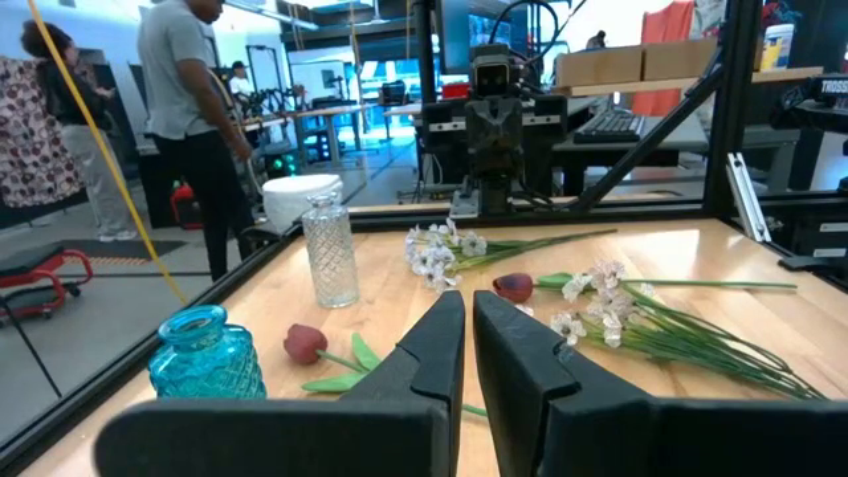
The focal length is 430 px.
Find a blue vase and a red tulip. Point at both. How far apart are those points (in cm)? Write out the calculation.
Blue vase: pixel (204, 365), depth ≈ 21.9 cm
Red tulip: pixel (305, 339), depth ≈ 40.8 cm
Difference in the image plane ≈ 3.0 cm
Depth difference = 40.8 − 21.9 = 18.9 cm
Total distance = √(difference in the image plane² + depth difference²) = √(3.0² + 18.9²) = 19.1 cm
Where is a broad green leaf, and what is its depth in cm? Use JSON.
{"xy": [369, 355], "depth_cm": 40.0}
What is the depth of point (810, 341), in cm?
38.1
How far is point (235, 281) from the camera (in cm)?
58.4
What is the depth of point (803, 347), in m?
0.374
